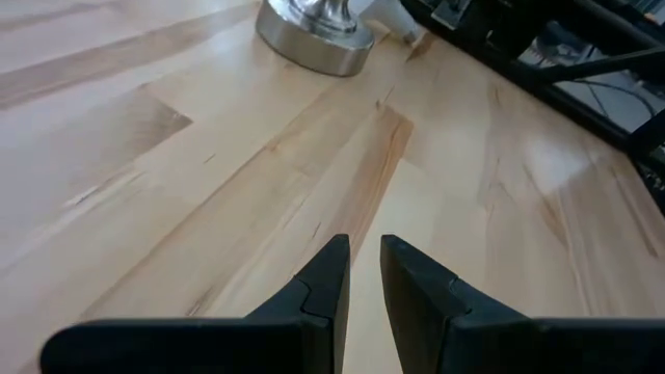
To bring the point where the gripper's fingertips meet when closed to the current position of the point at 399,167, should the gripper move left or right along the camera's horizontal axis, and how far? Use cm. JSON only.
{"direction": "right", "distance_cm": 4.4}

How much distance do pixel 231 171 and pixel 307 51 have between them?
0.170m

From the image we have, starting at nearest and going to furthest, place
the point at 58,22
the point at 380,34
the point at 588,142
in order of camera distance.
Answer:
the point at 58,22 → the point at 380,34 → the point at 588,142

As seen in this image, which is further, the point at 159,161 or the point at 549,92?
the point at 549,92

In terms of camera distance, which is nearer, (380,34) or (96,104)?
(96,104)

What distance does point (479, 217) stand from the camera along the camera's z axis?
286 mm

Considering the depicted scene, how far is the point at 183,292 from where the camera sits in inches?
5.97

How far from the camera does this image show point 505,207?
1.029 feet

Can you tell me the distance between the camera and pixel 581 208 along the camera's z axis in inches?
14.93

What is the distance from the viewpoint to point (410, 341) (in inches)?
3.01

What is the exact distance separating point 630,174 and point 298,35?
0.567m

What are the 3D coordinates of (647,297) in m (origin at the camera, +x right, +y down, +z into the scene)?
(0.293, 0.101, 0.312)

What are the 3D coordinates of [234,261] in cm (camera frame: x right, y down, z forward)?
(-5.1, 3.6, 17.1)

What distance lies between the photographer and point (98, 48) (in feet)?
0.758

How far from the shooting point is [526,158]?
1.337ft

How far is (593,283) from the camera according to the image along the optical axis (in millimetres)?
293

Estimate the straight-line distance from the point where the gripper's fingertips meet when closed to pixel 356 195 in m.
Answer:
0.132

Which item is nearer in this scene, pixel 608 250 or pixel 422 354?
pixel 422 354

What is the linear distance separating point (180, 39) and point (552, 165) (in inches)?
17.44

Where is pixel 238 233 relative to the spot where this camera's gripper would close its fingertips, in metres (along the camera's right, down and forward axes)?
(-0.063, 0.004, 0.073)

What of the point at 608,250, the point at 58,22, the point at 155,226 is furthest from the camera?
the point at 608,250

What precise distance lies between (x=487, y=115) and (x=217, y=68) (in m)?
0.344

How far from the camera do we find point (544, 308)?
0.805ft

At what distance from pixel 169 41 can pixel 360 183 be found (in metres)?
0.192

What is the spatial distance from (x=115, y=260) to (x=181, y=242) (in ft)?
0.093

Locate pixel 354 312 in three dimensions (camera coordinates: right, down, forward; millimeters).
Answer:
(10, 66, 180)

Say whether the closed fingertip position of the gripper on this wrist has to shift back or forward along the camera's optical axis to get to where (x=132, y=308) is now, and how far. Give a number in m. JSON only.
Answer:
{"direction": "forward", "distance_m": 0.030}
